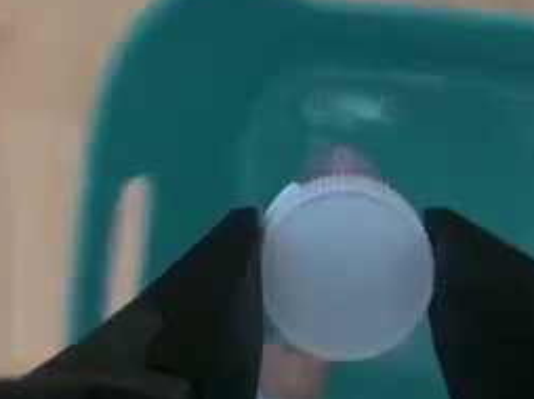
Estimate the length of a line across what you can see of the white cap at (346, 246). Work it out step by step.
Real span ~ 2.8 cm
Edge pixels: (346, 175), (346, 360)
Span in pixels = 360 - 175 = 185 px
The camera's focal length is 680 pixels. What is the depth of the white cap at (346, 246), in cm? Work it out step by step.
Distance = focal length * real span / span in pixels = 680 * 2.8 / 185 = 10.3 cm
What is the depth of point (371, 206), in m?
0.096
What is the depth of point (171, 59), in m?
0.147
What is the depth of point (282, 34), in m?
0.171
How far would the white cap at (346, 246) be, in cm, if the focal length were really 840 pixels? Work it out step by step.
Distance = focal length * real span / span in pixels = 840 * 2.8 / 185 = 12.7 cm
